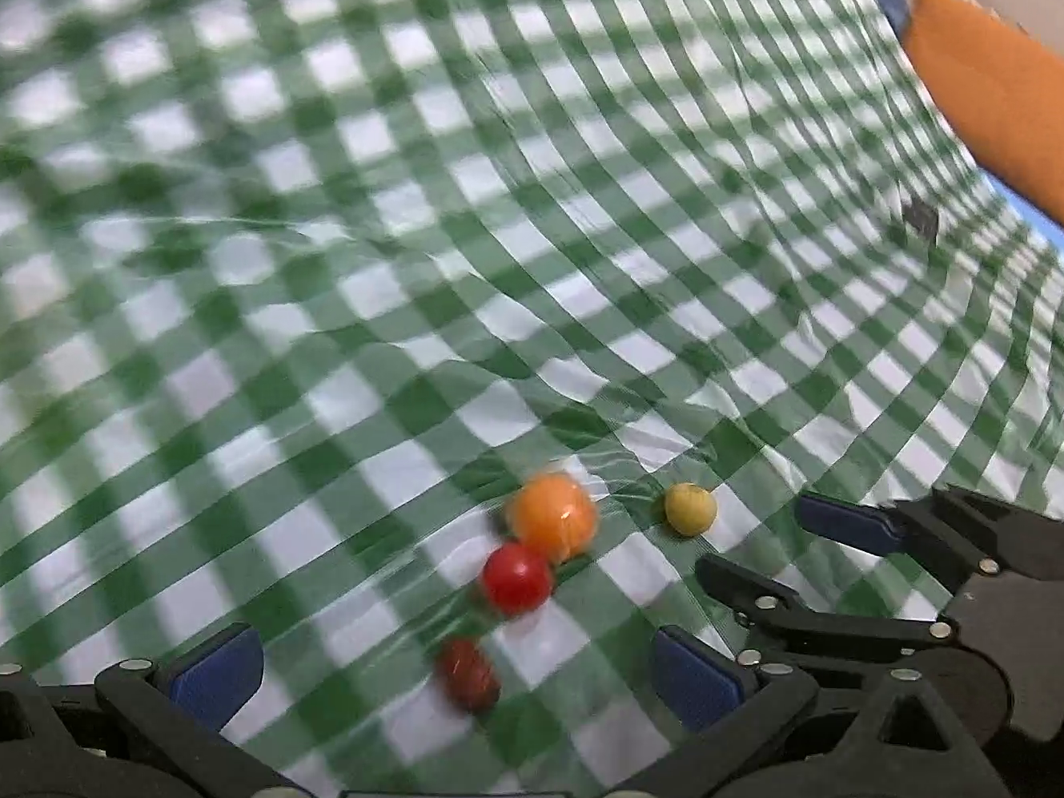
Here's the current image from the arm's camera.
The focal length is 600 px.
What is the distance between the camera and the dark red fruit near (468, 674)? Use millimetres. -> 227 mm.
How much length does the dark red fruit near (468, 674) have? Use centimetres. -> 3.4 cm.
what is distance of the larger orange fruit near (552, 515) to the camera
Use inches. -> 9.9 in.
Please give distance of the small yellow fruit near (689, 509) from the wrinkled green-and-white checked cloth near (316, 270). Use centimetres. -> 25.2 cm.
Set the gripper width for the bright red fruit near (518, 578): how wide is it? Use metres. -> 0.031 m.
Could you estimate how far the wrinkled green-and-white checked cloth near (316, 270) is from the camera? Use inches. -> 13.3 in.
